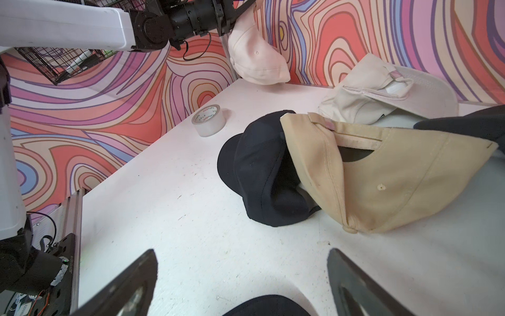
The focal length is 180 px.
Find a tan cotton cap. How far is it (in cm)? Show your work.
Pixel: (381, 191)
Edge pixels: (374, 232), (389, 127)
Apparent size = √((389 - 374)² + (232 - 127)²) = 106 px
Actual size ≈ 13.5 cm
Distance from the camera = focal length · actual size / apparent size = 180 · 13.5 / 106 = 22.9 cm
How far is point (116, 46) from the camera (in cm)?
29.8
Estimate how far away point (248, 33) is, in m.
0.413
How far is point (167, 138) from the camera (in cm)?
62.8
